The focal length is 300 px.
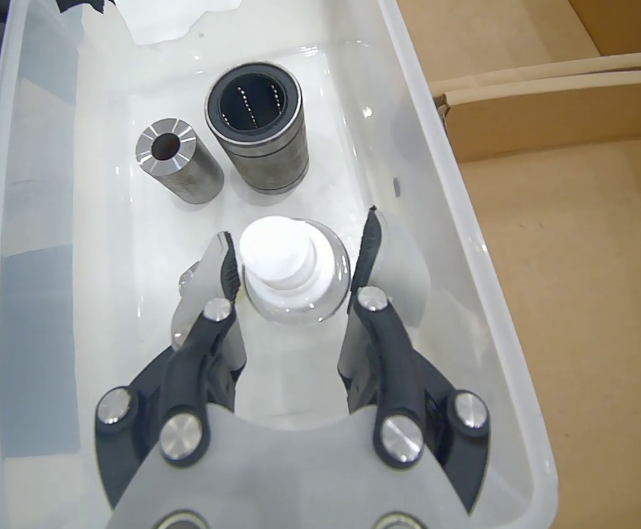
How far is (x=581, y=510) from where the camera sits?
174 mm

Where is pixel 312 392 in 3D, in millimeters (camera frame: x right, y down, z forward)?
(-6, 81, 194)

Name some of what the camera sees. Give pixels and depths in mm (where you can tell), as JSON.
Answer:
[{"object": "larger dark bearing sleeve", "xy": [264, 137], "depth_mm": 140}, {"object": "clear bin", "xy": [414, 101]}, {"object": "steel cylinder", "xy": [182, 166], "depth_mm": 160}]

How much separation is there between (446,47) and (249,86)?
6.75 inches

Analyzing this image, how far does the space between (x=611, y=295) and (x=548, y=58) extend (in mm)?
183

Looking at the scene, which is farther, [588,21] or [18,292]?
[588,21]

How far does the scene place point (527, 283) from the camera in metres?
0.193

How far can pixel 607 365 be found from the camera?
18.5cm

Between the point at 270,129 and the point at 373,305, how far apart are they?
103mm

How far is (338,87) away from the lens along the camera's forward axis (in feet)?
0.710

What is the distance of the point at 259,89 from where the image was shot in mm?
153

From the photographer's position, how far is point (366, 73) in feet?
0.523

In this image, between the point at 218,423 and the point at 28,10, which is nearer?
the point at 218,423

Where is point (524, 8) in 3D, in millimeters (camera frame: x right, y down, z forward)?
(173, -213, 219)

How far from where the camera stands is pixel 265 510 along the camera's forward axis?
0.052 metres

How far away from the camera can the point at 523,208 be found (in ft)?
0.653

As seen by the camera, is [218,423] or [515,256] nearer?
[218,423]

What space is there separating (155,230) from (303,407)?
160mm
